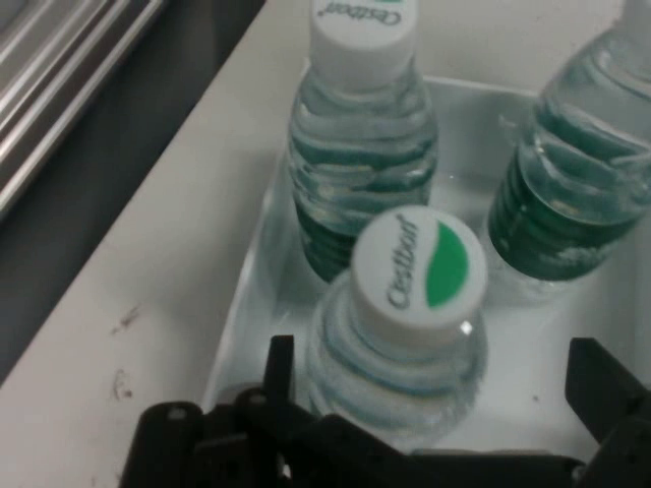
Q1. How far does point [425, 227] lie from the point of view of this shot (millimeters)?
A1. It's about 148 millimeters away.

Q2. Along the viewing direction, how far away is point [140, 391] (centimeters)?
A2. Roughly 32.2 centimeters.

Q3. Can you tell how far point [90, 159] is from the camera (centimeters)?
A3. Roughly 63.3 centimeters.

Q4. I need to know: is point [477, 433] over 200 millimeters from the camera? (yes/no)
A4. yes

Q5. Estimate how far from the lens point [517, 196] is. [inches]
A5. Estimated at 10.5 inches.

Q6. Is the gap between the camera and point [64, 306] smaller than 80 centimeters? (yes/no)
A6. yes

